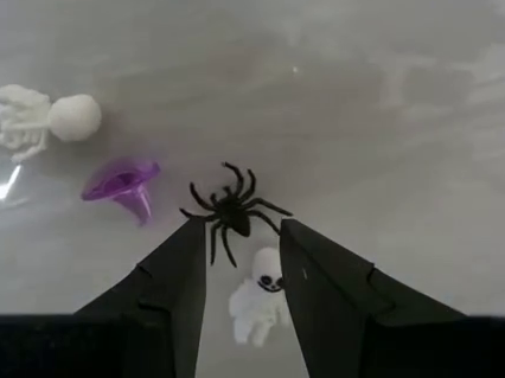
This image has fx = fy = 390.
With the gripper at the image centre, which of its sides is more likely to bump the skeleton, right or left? left
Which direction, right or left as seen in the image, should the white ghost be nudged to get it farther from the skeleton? right
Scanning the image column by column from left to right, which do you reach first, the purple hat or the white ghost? the purple hat
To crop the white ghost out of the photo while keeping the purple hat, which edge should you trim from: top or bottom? bottom
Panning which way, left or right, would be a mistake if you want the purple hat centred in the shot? right
